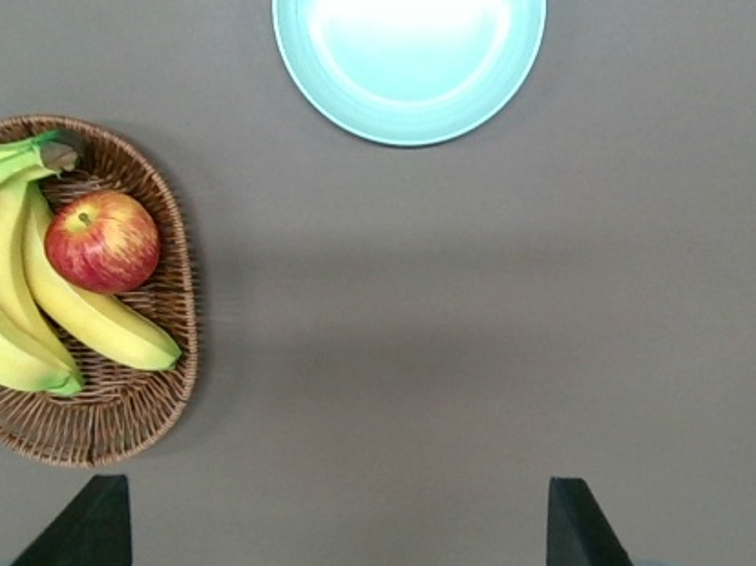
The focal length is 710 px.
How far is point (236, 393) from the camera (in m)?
0.59
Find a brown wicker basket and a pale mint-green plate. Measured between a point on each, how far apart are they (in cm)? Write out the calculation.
Brown wicker basket: pixel (90, 409), depth: about 57.5 cm
Pale mint-green plate: pixel (411, 2), depth: about 52.5 cm
Offset across the image: about 41.0 cm
Depth offset = 57.5 - 52.5 = 5.0 cm
Straight-line distance = sqrt(offset across the image^2 + depth offset^2) = sqrt(41.0^2 + 5.0^2) = 41.3 cm
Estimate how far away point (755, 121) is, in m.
0.55
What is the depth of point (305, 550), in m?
0.61
